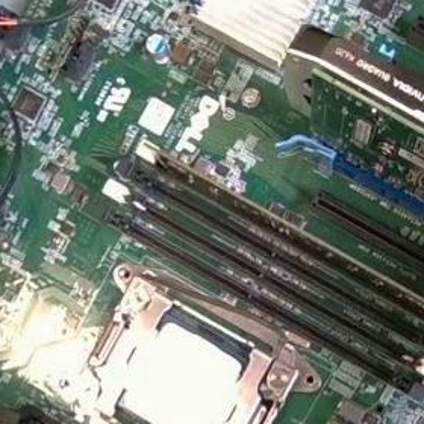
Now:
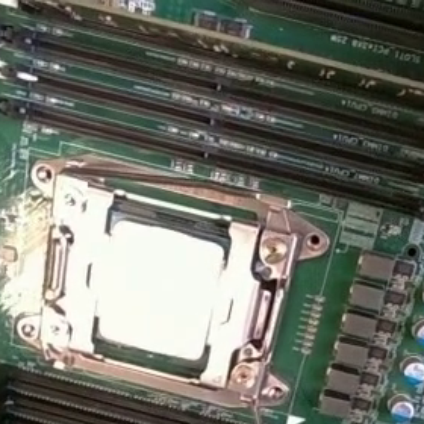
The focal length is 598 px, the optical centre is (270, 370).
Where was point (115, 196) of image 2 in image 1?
[173, 304]
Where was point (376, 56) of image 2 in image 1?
[386, 267]
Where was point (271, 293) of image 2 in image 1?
[267, 409]
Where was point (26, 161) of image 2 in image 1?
[114, 260]
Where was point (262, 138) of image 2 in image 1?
[293, 296]
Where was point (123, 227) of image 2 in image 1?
[170, 328]
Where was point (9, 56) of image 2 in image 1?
[132, 190]
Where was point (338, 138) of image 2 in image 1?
[346, 312]
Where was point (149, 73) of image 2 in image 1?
[227, 230]
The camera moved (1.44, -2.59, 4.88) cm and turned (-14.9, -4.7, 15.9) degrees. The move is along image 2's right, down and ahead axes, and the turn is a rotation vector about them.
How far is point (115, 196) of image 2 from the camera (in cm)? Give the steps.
In image 1: (173, 304)
Lens distortion: small
Without the rotation = (173, 304) rotated by (14.9, 4.7, -15.9) degrees = (181, 166)
Shift in x = 181 - 115 = 66 px
Pixels from centre = 181 - 270 = -89 px
Depth = (focal length * move right - pixels from centre * move ahead) / shift = (598 * 1.44 - (-89) * 4.88) / 66 = (861.12 - (-434.32)) / 66 = 1295.44 / 66 = 19.6 cm
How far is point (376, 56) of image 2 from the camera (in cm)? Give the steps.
In image 1: (386, 267)
Lens distortion: small
Without the rotation = (386, 267) rotated by (14.9, 4.7, -15.9) degrees = (391, 54)
Shift in x = 391 - 376 = 15 px
Pixels from centre = 391 - 270 = 121 px
Depth = (focal length * move right - pixels from centre * move ahead) / shift = (598 * 1.44 - 121 * 4.88) / 15 = (861.12 - 590.48) / 15 = 270.64 / 15 = 18.0 cm
